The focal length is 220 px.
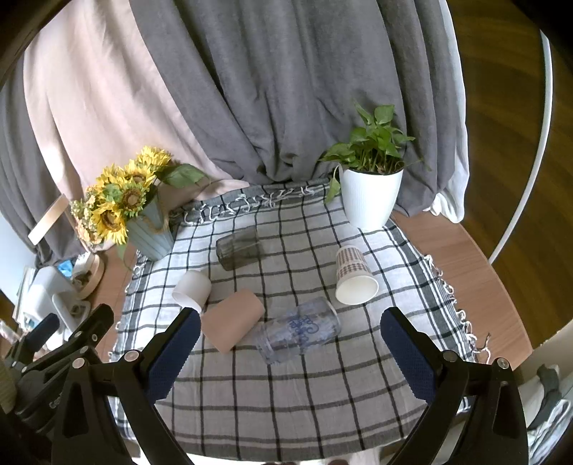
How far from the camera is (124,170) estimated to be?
0.365 meters

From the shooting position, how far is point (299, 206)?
59.4cm

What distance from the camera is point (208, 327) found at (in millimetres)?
304

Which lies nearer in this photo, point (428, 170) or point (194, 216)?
point (428, 170)

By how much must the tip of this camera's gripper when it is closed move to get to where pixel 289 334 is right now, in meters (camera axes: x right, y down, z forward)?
(-0.002, 0.086, 0.158)

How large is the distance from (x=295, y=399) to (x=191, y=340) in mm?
263

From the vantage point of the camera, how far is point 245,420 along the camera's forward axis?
0.253 meters

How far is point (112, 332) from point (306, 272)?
1.632 ft

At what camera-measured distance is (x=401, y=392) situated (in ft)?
0.810

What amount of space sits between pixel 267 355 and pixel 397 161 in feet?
1.407

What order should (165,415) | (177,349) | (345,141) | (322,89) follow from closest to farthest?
(177,349)
(165,415)
(322,89)
(345,141)

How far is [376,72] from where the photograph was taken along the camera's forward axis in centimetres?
33.1

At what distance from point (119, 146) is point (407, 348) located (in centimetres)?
69.5

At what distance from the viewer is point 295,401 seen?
0.271 metres

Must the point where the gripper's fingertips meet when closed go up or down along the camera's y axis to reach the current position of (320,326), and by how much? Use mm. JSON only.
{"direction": "down", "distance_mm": 75}

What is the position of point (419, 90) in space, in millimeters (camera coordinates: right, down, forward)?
(266, -319, 310)

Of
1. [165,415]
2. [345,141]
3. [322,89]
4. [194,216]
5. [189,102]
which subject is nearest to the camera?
[165,415]

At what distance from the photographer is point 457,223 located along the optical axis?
0.475 meters

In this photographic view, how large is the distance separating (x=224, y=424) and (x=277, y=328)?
0.188 meters

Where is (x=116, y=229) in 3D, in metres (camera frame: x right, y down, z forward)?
(-0.358, -0.034, 0.351)

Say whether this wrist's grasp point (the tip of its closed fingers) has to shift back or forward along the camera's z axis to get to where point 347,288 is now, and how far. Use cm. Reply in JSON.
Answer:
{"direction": "forward", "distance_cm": 22.1}

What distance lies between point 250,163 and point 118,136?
39.4cm

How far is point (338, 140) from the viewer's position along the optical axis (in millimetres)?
555

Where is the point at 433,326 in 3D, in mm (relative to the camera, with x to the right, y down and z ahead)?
(255, 142, 310)

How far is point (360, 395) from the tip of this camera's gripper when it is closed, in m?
0.251

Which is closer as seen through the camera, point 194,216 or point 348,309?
point 348,309

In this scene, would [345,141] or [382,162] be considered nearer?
[382,162]
